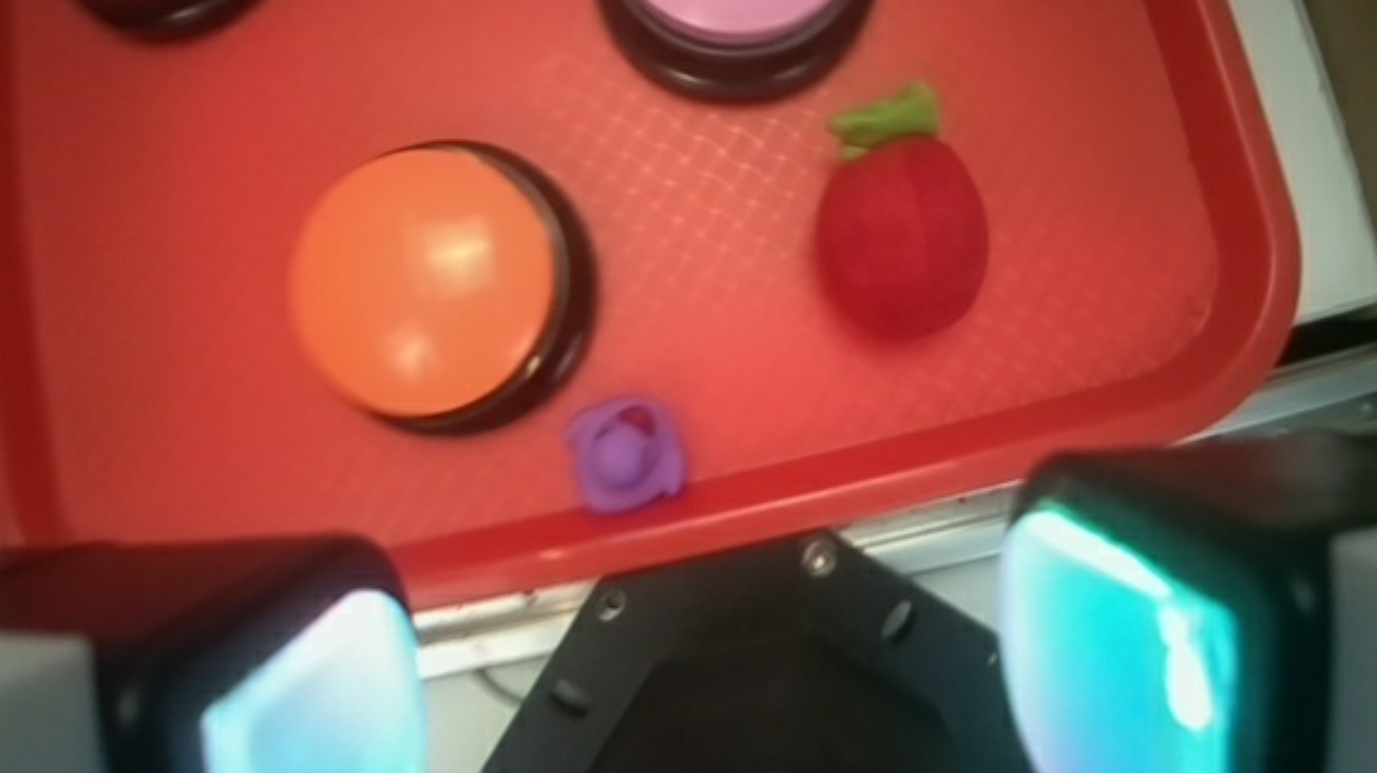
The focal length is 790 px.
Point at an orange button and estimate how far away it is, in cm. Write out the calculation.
Position in the image: (427, 257)
Edges: (309, 358), (536, 206)
Span in the image = √((536 − 309)² + (358 − 206)²) = 273 px
True span ≈ 7.5 cm
Distance from the camera = focal length × true span / span in the image = 790 × 7.5 / 273 = 21.7 cm
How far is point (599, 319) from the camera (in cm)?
24.2
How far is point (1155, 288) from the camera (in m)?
0.244
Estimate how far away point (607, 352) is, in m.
0.242
